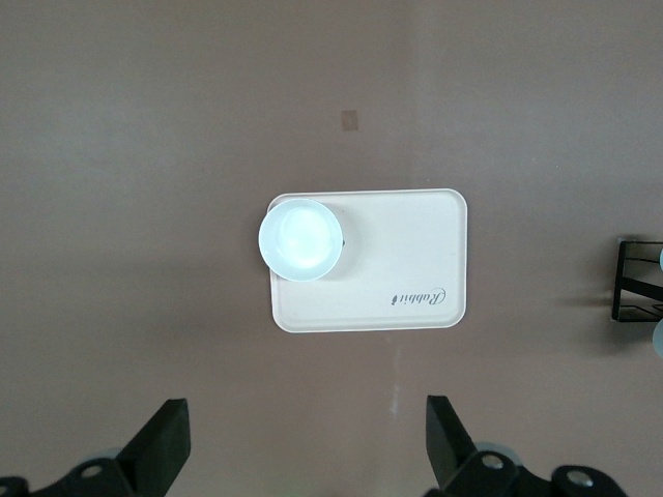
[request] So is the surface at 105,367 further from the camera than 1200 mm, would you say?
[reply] No
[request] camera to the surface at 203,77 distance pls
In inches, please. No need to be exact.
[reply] 23 in
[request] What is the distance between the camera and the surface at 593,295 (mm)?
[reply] 640 mm
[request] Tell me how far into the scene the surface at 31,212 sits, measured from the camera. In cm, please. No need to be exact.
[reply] 62 cm
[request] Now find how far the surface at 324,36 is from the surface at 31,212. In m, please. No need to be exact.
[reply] 0.52 m
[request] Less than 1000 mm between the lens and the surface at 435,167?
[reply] Yes
